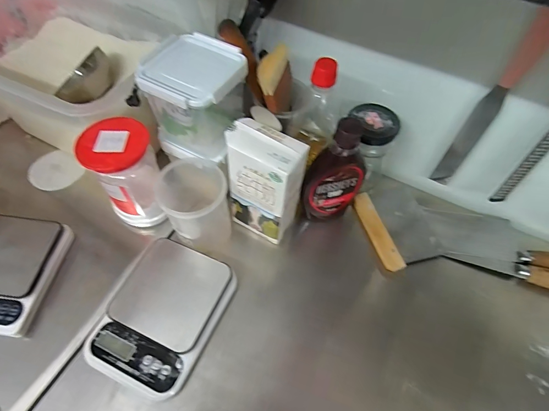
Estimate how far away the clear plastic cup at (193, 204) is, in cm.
54.2
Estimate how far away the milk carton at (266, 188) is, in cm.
52.0
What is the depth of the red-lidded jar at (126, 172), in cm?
53.7
